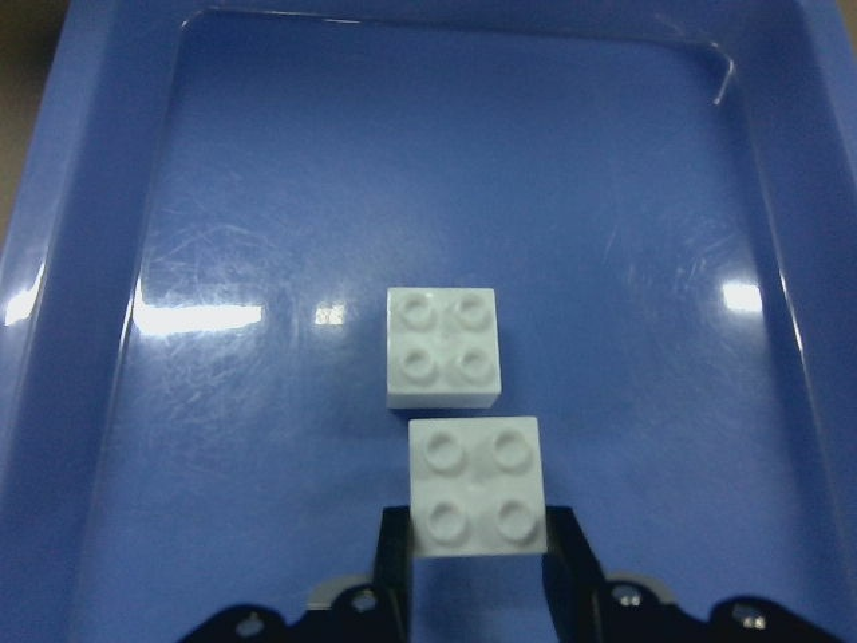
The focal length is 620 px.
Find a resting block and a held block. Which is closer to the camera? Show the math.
Resting block: at (443, 346), depth ≈ 17.6 cm
Held block: at (478, 486), depth ≈ 14.6 cm
Comparison: 14.6 < 17.6
Closer: held block
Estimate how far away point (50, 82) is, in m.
0.185
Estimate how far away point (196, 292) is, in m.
0.197
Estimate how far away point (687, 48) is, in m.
0.249
